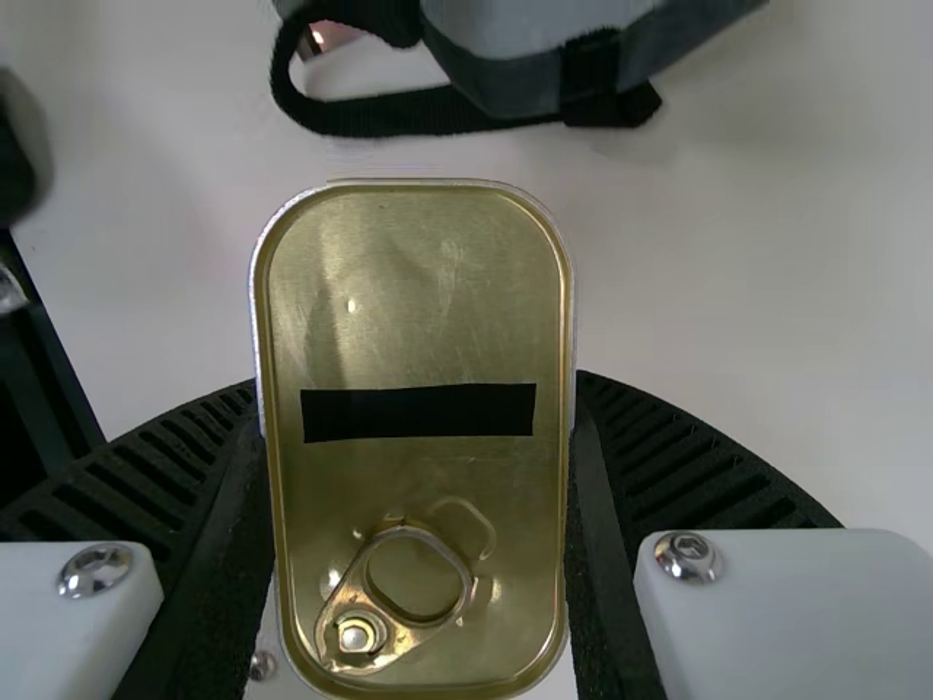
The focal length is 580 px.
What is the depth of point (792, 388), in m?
0.27
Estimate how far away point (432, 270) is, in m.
0.10
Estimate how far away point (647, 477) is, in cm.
8.5
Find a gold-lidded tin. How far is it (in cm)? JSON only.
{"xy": [413, 299], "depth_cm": 9.8}
